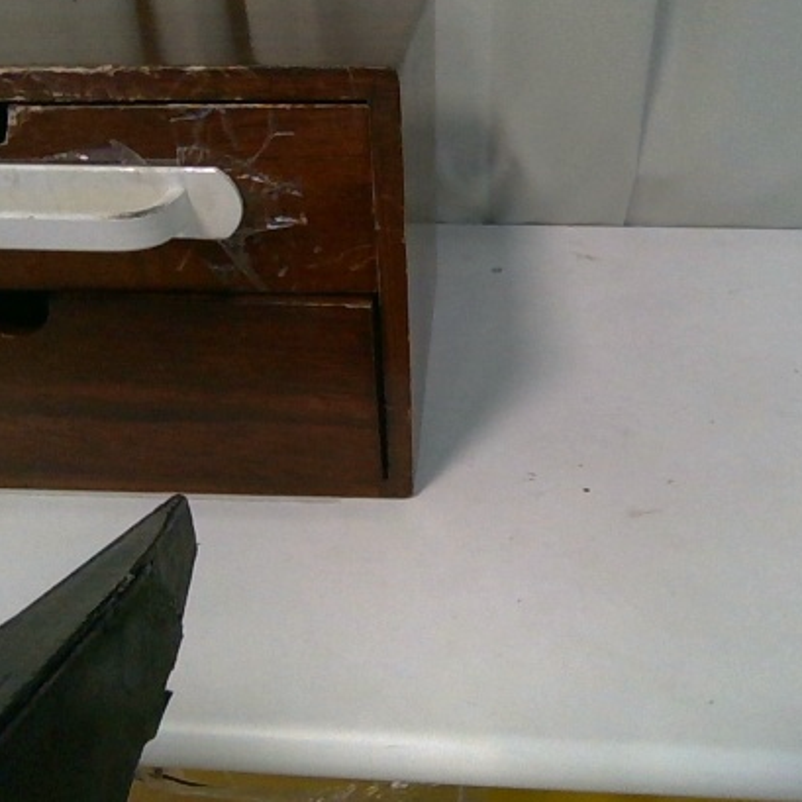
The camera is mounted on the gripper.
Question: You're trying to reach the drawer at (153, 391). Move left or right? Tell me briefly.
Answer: The side of the gripper that the drawer at (153, 391) is on is the left.

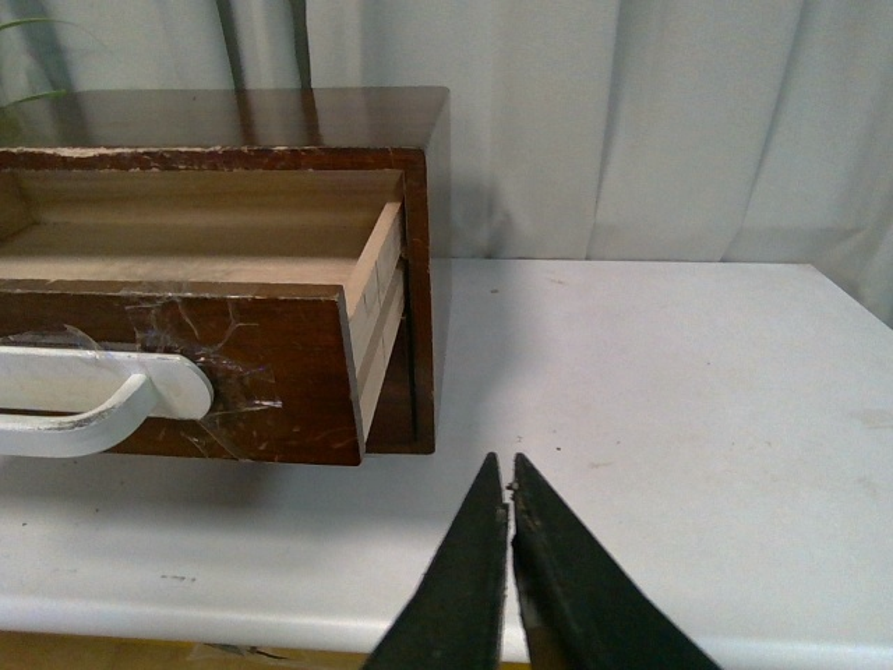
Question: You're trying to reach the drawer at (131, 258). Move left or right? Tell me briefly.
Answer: The side of the gripper that the drawer at (131, 258) is on is the left.

